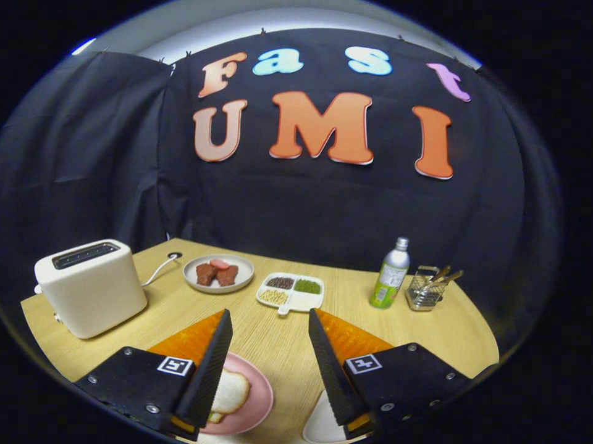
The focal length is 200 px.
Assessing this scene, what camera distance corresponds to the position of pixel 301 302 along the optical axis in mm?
424

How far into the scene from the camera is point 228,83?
72.0cm

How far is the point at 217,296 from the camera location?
432 millimetres

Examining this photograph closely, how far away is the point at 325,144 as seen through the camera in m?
0.669

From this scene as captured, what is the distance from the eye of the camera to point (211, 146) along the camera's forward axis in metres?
0.833

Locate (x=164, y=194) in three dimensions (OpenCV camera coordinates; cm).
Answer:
(-75.4, -19.3, 98.1)

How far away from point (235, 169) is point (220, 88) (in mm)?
525

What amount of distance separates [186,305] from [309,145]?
0.687 metres

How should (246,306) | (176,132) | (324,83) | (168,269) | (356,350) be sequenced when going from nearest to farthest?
(356,350), (246,306), (168,269), (324,83), (176,132)

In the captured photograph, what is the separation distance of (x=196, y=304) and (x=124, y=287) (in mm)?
177

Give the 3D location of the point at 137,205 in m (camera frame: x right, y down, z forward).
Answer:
(-0.856, -0.119, 0.854)

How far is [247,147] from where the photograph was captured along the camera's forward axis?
772mm

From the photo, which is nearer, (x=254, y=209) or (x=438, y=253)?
(x=438, y=253)

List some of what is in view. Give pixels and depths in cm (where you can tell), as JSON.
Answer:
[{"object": "wooden table", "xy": [265, 345], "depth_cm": 28.9}, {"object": "toaster", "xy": [91, 287]}]

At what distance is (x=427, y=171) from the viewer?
1.923ft

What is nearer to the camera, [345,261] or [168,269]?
[168,269]

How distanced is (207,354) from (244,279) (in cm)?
47.0

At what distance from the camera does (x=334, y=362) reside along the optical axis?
0.071m
